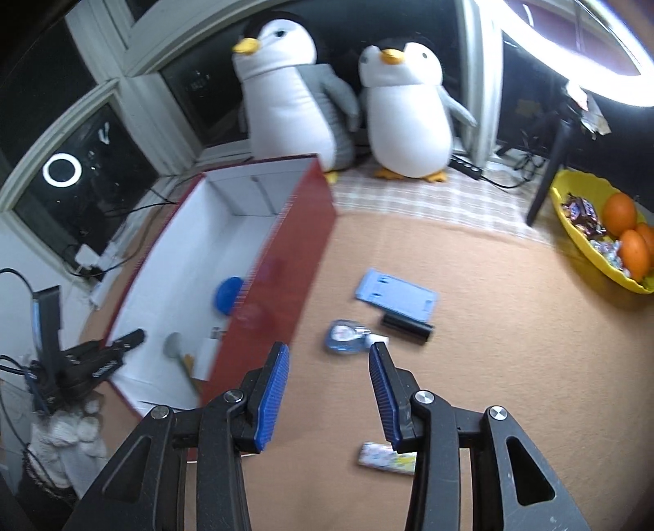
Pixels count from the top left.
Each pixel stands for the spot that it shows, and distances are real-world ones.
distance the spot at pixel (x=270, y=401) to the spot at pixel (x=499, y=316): 9.5 in.
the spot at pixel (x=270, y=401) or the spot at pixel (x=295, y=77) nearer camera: The spot at pixel (x=270, y=401).
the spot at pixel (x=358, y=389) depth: 8.7 in.
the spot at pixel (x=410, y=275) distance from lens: 10.5 in.
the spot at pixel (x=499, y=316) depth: 8.6 in.
